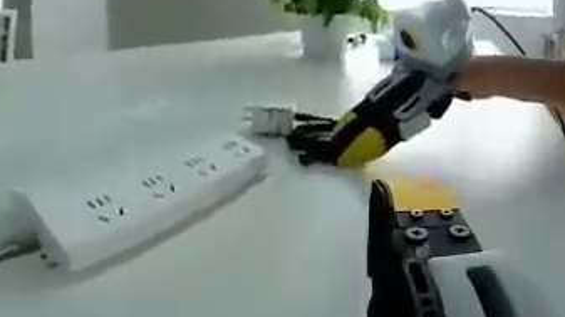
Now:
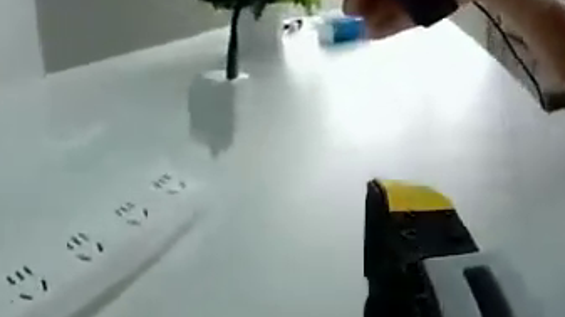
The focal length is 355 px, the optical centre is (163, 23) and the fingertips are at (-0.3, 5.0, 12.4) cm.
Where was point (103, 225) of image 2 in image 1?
[175, 172]
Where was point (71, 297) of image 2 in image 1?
[141, 228]
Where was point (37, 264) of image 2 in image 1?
[116, 194]
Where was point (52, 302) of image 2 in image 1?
[123, 231]
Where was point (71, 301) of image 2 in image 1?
[139, 231]
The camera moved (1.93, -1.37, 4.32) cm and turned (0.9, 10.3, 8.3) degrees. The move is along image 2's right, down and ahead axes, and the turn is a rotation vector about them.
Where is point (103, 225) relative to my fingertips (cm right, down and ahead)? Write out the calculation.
In image 1: (175, 172)
Lens distortion: too large to triangulate
Estimated depth ~ 19.1 cm
Right of the camera ~ -3.7 cm
Down from the camera ~ 12.4 cm
Offset = (right, down, depth) - fingertips = (-3.7, 12.4, 19.1) - (-0.3, 5.0, 12.4) = (-3.4, 7.4, 6.7) cm
If I closed now, would that point be between the fingertips? no
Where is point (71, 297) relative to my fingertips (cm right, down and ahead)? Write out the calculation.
In image 1: (141, 228)
Lens distortion: too large to triangulate
Estimated depth ~ 13.9 cm
Right of the camera ~ -4.8 cm
Down from the camera ~ 14.2 cm
Offset = (right, down, depth) - fingertips = (-4.8, 14.2, 13.9) - (-0.3, 5.0, 12.4) = (-4.5, 9.2, 1.5) cm
If I closed now, would that point be between the fingertips? no
